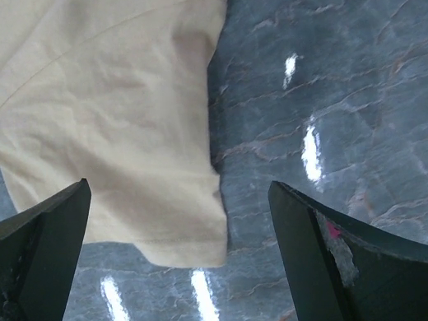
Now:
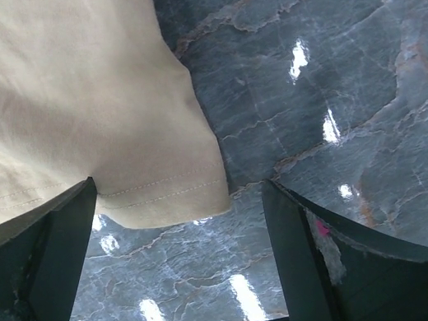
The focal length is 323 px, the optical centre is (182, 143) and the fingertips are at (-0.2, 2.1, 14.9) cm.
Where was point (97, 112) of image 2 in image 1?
[149, 182]
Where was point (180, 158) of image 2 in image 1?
[200, 225]
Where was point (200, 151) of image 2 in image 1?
[214, 223]
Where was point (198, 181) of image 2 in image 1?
[209, 243]
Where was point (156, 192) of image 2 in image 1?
[180, 245]
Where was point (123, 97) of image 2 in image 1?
[170, 177]
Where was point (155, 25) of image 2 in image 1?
[206, 140]
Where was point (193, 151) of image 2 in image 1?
[209, 223]
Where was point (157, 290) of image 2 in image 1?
[162, 302]
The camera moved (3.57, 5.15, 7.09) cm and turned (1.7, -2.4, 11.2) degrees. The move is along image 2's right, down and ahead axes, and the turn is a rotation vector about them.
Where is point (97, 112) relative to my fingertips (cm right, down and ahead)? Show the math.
Match in image 1: (149, 182)
Lens distortion: small
Without the rotation = (149, 182) rotated by (-1.7, 2.4, -11.2) degrees = (172, 196)
Disparity in y = 196 − 112 = 84 px
Pixels from centre = 196 − 143 = 53 px
Depth = (focal length × move down − pixels from centre × move ahead) ÷ disparity = (323 × 5.15 − 53 × 7.09) ÷ 84 = (1663.45 − 375.77) ÷ 84 = 1287.68 ÷ 84 = 15.3 cm
Right of the camera = (x − centre x) × depth ÷ focal length = (97 − 182) × 15.3 ÷ 323 = -4.0 cm
Down from the camera = (y − centre y) × depth ÷ focal length = (112 − 143) × 15.3 ÷ 323 = -1.5 cm
From the fingertips = (right, down, depth) − fingertips = (-4.0, -1.5, 15.3) − (-0.2, 2.1, 14.9) = (-3.8, -3.6, 0.4) cm
If I closed now, would that point be between the fingertips? no
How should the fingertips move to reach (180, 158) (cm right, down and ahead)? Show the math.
Match in image 1: (200, 225)
Lens distortion: small
Without the rotation = (200, 225) rotated by (-1.7, 2.4, -11.2) degrees = (230, 229)
Disparity in y = 229 − 158 = 71 px
Pixels from centre = 229 − 143 = 86 px
Depth = (focal length × move down − pixels from centre × move ahead) ÷ disparity = (323 × 5.15 − 86 × 7.09) ÷ 71 = (1663.45 − 609.74) ÷ 71 = 1053.71 ÷ 71 = 14.8 cm
Right of the camera = (x − centre x) × depth ÷ focal length = (180 − 182) × 14.8 ÷ 323 = -0.1 cm
Down from the camera = (y − centre y) × depth ÷ focal length = (158 − 143) × 14.8 ÷ 323 = 0.7 cm
From the fingertips = (right, down, depth) − fingertips = (-0.1, 0.7, 14.8) − (-0.2, 2.1, 14.9) = (0.1, -1.4, -0.1) cm
If I closed now, would that point be between the fingertips? maybe
